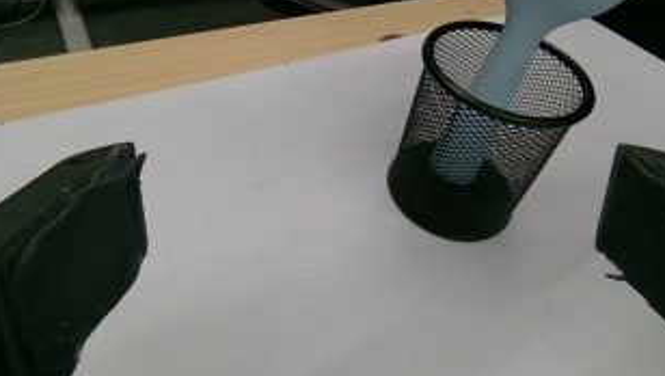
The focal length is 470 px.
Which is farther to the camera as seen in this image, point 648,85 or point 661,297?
point 648,85

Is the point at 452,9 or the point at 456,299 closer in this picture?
the point at 456,299

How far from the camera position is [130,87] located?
0.362 m

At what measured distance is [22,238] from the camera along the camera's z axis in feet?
0.199

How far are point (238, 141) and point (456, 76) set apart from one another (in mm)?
147

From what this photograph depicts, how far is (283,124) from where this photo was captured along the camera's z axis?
0.330 meters

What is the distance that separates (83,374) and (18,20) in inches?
64.20

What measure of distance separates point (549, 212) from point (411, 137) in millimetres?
118

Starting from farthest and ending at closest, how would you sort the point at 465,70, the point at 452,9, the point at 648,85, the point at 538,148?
1. the point at 452,9
2. the point at 648,85
3. the point at 465,70
4. the point at 538,148

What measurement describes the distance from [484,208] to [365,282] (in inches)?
3.09

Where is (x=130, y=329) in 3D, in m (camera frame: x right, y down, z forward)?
(-0.092, 0.064, 0.218)

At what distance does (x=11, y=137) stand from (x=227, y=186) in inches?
5.29

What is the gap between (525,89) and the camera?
275 mm

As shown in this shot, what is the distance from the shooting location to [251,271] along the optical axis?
248mm

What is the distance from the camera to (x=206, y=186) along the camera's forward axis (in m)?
0.281

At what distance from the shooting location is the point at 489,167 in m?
0.238

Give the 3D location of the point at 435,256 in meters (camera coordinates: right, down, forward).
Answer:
(0.059, 0.039, 0.272)

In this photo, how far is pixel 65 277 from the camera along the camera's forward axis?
68 millimetres

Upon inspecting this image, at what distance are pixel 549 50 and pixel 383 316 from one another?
17.3cm

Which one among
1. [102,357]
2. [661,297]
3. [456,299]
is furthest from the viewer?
[456,299]

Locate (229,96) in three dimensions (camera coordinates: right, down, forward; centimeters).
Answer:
(-7.5, -6.8, 34.2)

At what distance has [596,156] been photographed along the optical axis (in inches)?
14.19

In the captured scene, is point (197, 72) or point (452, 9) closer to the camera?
point (197, 72)
